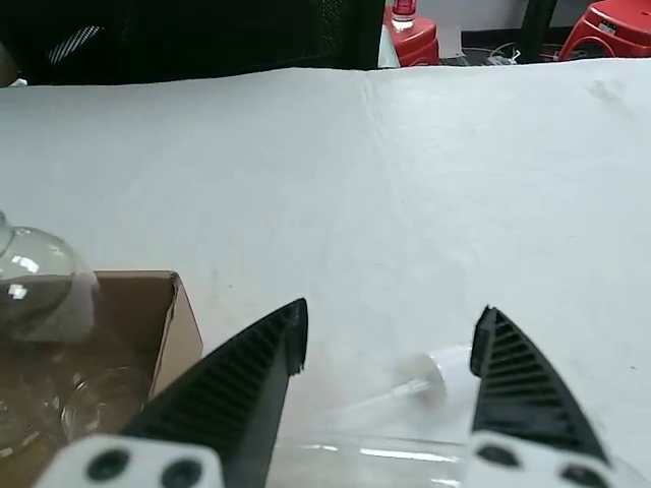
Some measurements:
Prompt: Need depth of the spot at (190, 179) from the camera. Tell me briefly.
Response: Looking through the camera, the spot at (190, 179) is about 31.2 cm away.

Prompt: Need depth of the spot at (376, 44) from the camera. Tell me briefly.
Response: Looking through the camera, the spot at (376, 44) is about 52.8 cm away.

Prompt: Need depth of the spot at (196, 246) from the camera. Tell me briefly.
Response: Looking through the camera, the spot at (196, 246) is about 27.0 cm away.

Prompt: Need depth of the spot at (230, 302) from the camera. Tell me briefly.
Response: Looking through the camera, the spot at (230, 302) is about 24.3 cm away.

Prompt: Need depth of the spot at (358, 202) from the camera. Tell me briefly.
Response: Looking through the camera, the spot at (358, 202) is about 29.9 cm away.

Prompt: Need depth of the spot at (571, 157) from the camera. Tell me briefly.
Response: Looking through the camera, the spot at (571, 157) is about 34.0 cm away.

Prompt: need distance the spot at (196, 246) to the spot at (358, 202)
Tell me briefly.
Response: Going straight from the spot at (196, 246) to the spot at (358, 202) covers 10.5 cm.

